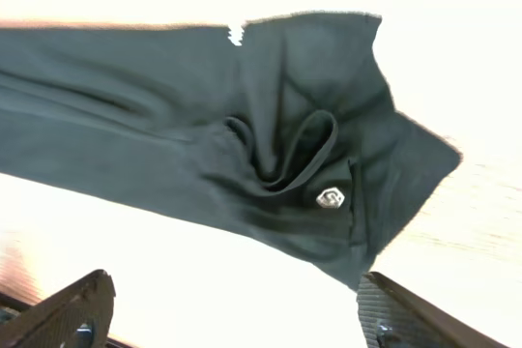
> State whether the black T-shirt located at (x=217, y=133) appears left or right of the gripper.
Going by the photo, left.
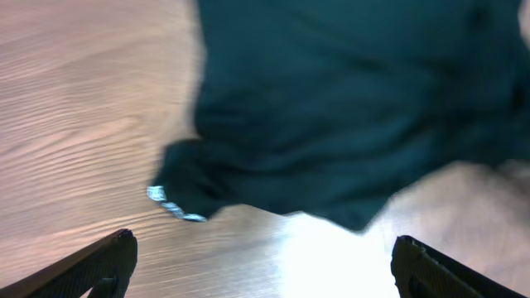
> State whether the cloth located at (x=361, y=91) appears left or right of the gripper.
Going by the photo, right.
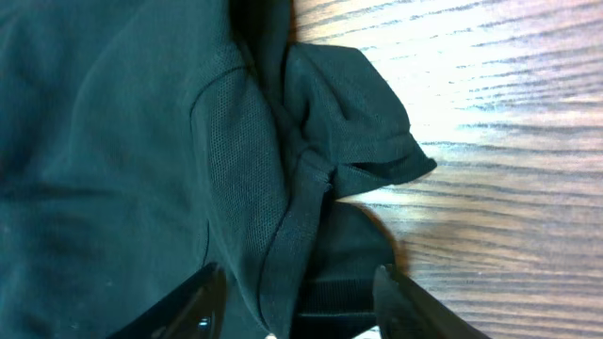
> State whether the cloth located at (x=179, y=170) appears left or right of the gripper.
Going by the photo, left.
